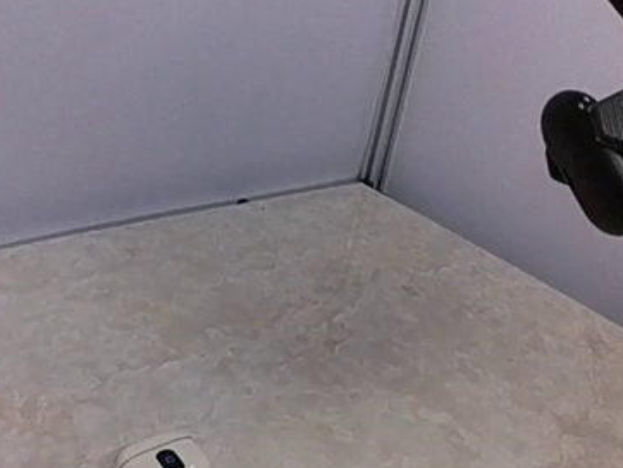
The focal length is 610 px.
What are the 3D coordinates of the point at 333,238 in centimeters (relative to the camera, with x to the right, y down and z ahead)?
(2.4, 0.5, 69.1)

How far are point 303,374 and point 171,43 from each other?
37.6 centimetres

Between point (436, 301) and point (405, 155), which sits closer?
point (436, 301)

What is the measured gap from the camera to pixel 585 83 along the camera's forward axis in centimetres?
68.4

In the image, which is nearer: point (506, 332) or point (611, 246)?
point (506, 332)

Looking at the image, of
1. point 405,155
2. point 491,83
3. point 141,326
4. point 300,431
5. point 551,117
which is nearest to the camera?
point 551,117

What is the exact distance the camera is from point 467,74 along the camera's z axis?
807 mm

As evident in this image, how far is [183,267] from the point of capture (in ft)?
1.881

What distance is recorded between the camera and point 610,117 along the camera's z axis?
8.56 inches

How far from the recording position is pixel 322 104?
0.817m

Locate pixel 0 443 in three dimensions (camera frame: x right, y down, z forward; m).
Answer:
(-0.197, 0.130, 0.334)

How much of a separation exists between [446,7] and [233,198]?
0.402 meters

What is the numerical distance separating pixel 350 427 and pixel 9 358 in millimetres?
254

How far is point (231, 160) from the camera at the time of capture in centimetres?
74.9

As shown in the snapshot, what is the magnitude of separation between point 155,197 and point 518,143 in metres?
0.469

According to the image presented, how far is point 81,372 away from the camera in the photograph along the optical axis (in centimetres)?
41.2

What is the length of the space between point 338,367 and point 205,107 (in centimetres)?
35.7

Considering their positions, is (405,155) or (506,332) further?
(405,155)

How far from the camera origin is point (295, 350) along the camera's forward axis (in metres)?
0.489

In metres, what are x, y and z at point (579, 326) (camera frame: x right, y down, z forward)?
(0.287, 0.099, 0.605)

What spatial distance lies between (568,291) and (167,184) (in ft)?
1.732

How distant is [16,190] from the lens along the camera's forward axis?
564mm

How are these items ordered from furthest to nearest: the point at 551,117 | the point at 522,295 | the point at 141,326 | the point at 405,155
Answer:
1. the point at 405,155
2. the point at 522,295
3. the point at 141,326
4. the point at 551,117
